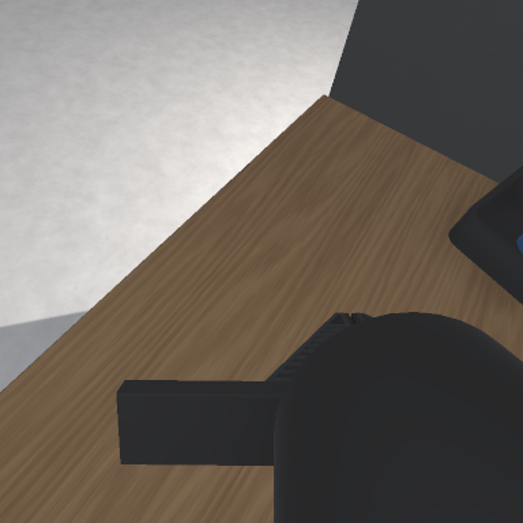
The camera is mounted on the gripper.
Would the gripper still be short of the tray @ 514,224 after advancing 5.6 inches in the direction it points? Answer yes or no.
yes
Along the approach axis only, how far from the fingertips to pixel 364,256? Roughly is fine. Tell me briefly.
Estimated 9 inches.
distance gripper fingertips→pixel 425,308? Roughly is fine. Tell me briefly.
roughly 9 inches
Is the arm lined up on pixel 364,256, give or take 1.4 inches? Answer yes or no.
no
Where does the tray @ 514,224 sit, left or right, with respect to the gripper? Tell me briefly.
Hmm, right.
